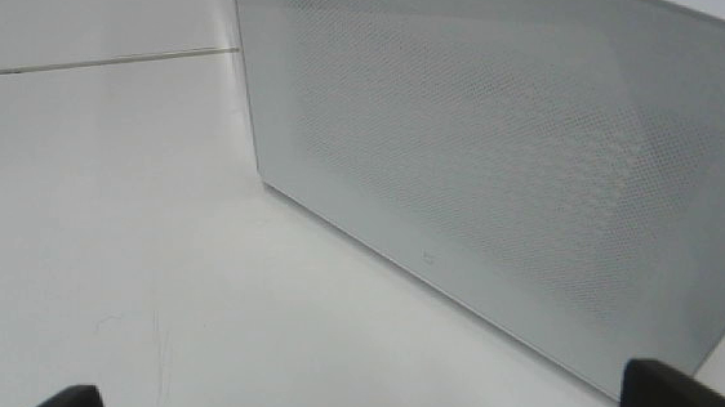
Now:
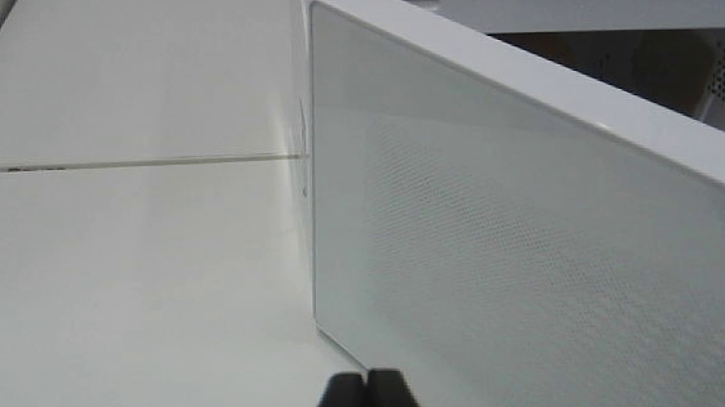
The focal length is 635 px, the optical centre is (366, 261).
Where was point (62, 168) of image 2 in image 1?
[18, 71]
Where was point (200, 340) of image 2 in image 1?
[160, 201]
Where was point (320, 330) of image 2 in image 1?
[265, 183]
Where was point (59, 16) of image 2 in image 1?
out of view
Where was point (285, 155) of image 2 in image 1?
[227, 48]
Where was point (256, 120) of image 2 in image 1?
[197, 20]
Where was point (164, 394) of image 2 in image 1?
[131, 243]
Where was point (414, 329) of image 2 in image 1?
[336, 156]
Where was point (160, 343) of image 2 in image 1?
[124, 205]
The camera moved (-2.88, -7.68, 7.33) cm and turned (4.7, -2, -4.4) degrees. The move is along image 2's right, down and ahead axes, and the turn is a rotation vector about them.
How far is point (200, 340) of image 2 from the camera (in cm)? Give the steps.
In image 1: (160, 201)
Lens distortion: small
Without the rotation = (160, 201) rotated by (-4.7, 2, 4.4) degrees = (188, 239)
Disparity in y = 239 − 340 = -101 px
Pixels from centre = 239 − 261 = -22 px
Depth = (focal length × move down − pixels from centre × move ahead) ÷ disparity = (635 × (-7.68) − (-22) × 7.33) ÷ (-101) = (-4876.8 − (-161.26)) ÷ (-101) = -4715.54 ÷ (-101) = 46.7 cm
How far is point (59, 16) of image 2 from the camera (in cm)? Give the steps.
In image 1: out of view, so can't triangulate
Depth by eye ≈ 86.7 cm
